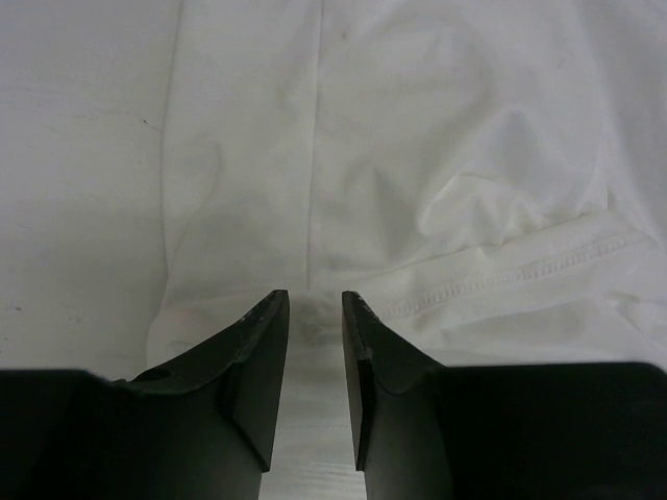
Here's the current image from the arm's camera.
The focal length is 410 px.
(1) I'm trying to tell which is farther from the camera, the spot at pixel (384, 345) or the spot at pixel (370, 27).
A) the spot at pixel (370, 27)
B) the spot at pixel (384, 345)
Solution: A
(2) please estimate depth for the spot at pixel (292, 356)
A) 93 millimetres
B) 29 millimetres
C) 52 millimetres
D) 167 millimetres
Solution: D
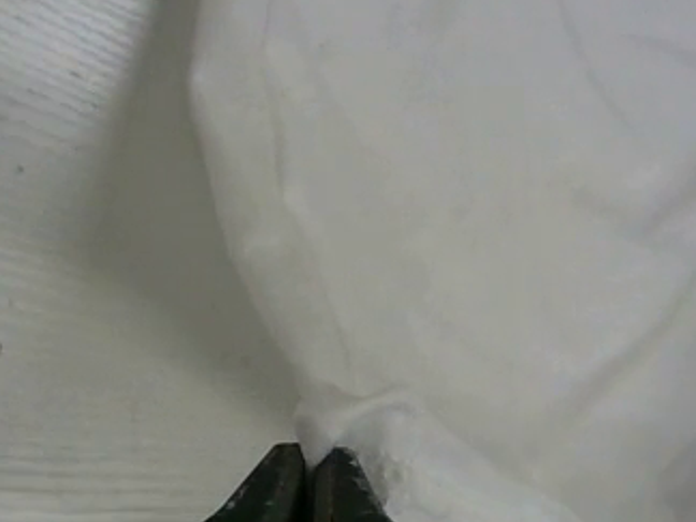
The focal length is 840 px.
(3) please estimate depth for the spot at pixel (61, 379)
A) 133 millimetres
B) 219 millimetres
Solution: B
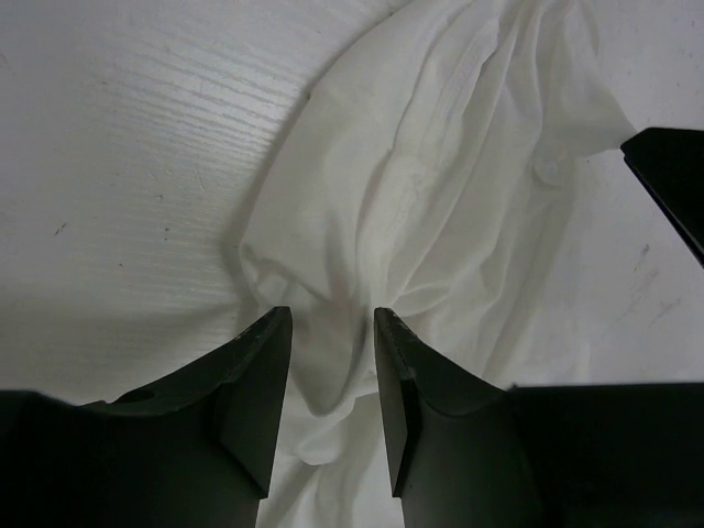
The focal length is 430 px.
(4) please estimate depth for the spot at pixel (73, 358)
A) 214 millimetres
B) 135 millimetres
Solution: B
